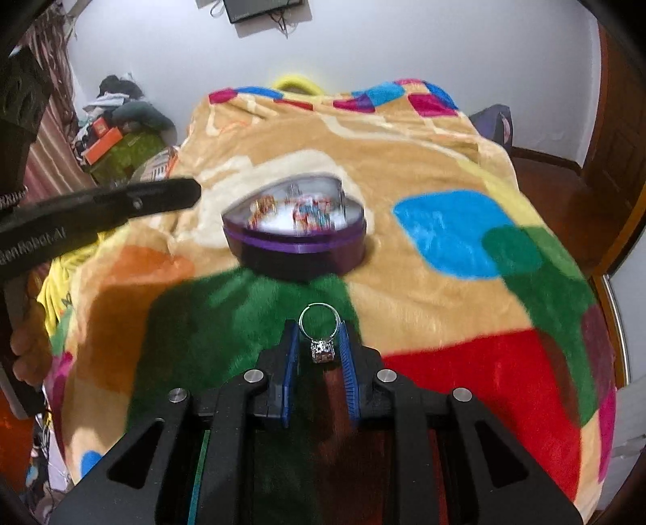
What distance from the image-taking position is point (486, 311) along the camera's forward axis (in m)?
0.116

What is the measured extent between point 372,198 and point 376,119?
439mm

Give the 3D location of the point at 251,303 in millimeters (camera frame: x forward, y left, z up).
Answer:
(162, 42, -24)

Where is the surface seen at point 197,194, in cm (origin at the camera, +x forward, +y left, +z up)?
(12.6, 6.6, 4.1)

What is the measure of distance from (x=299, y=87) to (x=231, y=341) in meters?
1.409

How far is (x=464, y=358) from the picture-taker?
103mm

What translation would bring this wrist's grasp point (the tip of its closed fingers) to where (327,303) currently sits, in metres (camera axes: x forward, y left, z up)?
(0.016, -0.007, 0.015)

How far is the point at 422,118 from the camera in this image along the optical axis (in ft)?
1.564

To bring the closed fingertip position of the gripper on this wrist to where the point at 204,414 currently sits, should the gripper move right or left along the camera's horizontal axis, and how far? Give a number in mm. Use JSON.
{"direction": "left", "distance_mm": 36}

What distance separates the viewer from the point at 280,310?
0.499ft

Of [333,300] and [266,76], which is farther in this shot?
[266,76]

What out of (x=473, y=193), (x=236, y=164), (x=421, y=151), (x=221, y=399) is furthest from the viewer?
(x=236, y=164)

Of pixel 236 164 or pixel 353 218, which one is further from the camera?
pixel 236 164

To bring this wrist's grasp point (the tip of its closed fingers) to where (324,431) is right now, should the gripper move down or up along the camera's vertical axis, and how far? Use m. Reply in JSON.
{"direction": "down", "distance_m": 0.042}

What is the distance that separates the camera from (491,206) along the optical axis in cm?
17.7

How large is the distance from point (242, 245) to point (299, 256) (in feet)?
0.141

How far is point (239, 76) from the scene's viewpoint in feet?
3.562

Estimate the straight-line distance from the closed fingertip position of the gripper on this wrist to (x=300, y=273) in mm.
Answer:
43

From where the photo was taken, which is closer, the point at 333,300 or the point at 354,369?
the point at 354,369

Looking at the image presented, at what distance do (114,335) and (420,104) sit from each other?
714mm

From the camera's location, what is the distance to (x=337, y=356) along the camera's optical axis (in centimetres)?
12.4

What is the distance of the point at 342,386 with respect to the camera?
4.48 inches

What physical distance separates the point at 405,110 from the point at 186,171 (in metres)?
0.551

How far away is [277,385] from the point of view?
0.075 m

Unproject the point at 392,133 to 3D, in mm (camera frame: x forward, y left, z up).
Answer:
(296, -106, 182)

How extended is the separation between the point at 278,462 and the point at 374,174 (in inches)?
9.68

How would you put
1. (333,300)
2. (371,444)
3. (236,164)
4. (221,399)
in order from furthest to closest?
(236,164)
(333,300)
(371,444)
(221,399)
